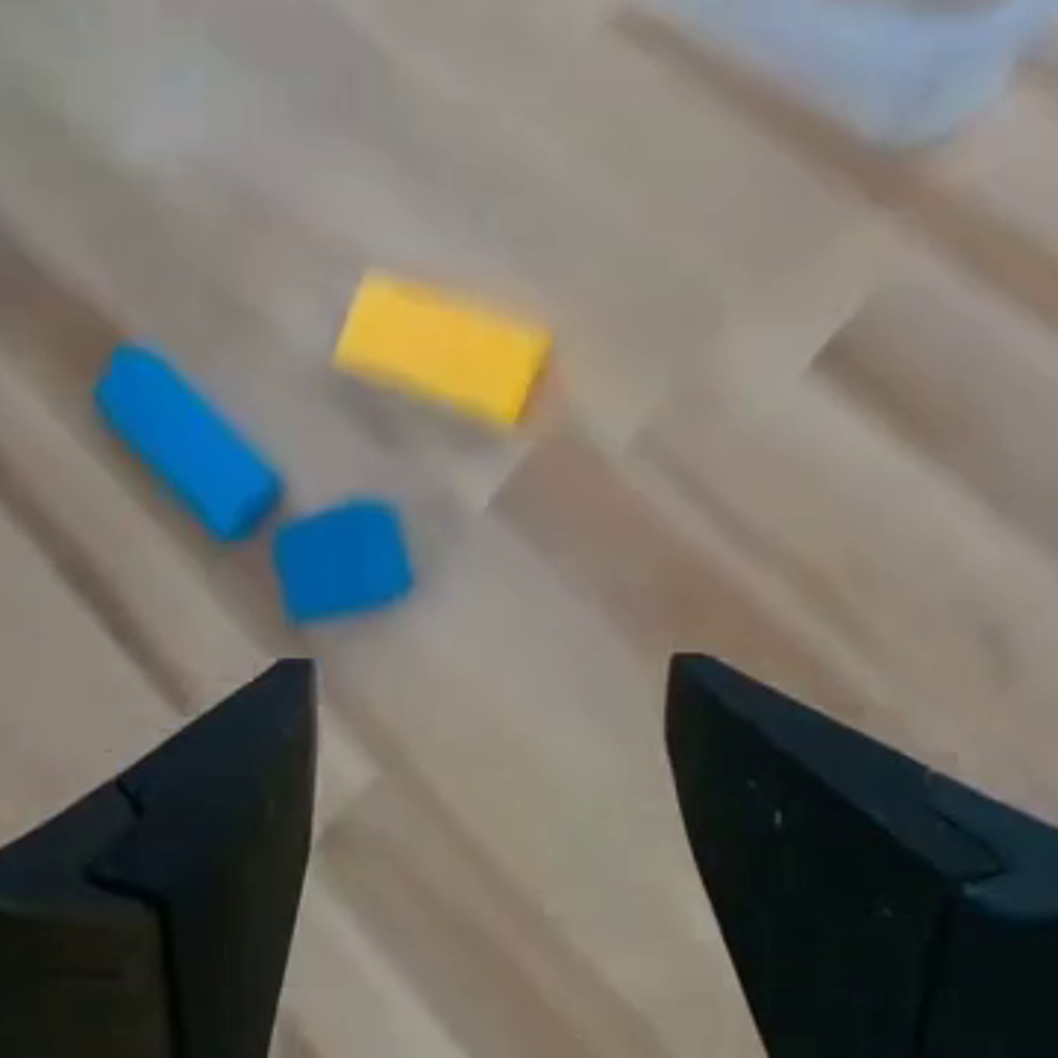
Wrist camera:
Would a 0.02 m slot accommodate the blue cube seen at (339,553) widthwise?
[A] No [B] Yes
A
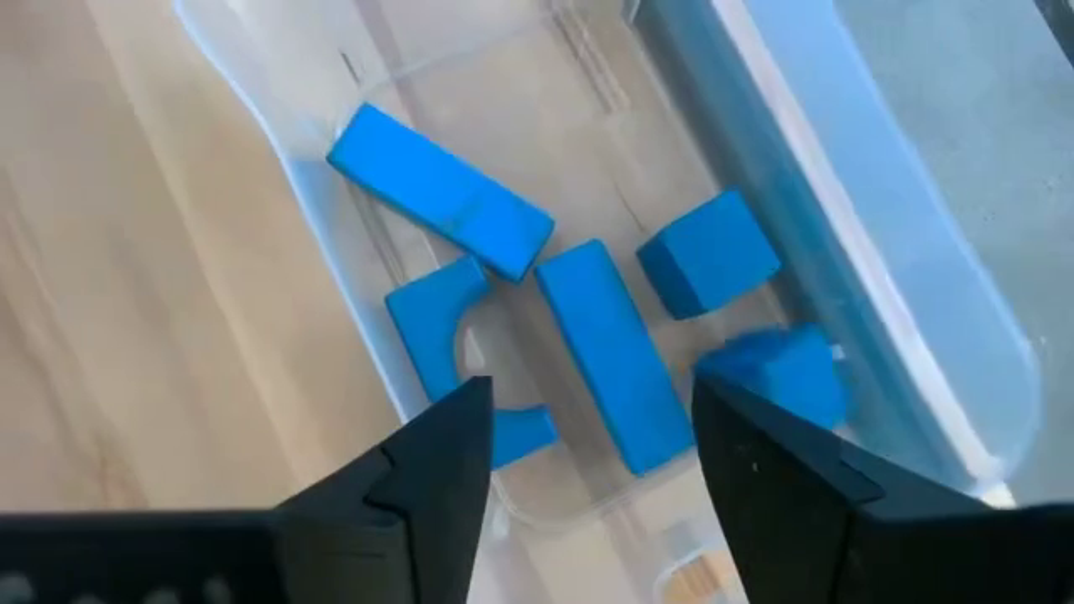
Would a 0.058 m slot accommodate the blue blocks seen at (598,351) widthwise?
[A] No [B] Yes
B
